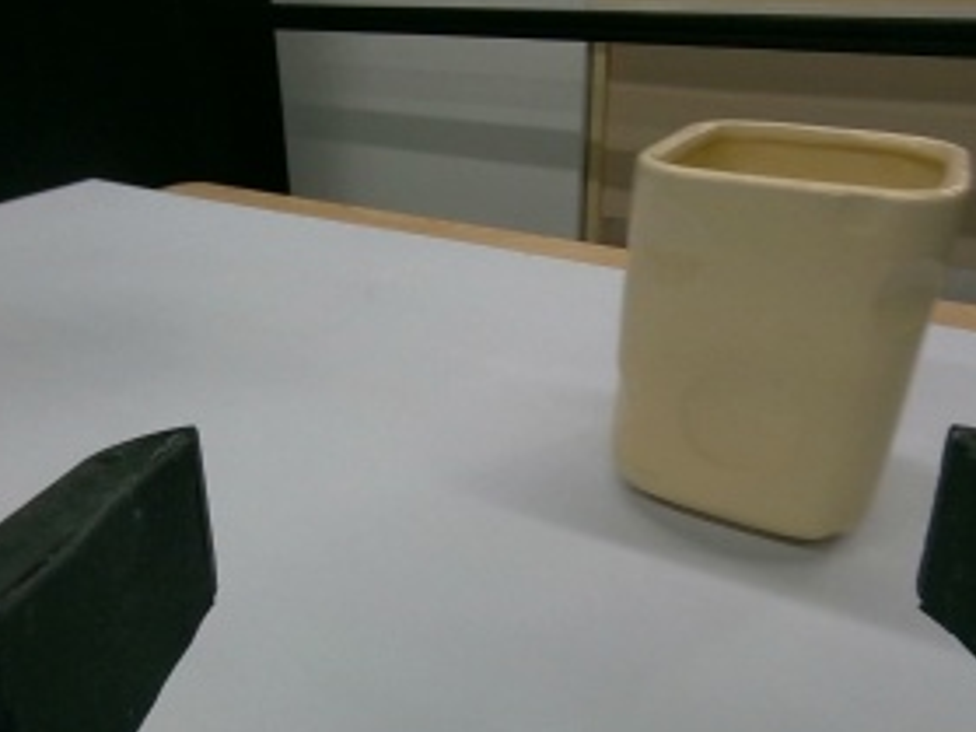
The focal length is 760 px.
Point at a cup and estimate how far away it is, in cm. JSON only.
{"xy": [792, 218], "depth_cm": 18.5}
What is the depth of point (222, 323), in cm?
38.1
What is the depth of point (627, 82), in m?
1.395
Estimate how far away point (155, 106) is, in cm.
142.8
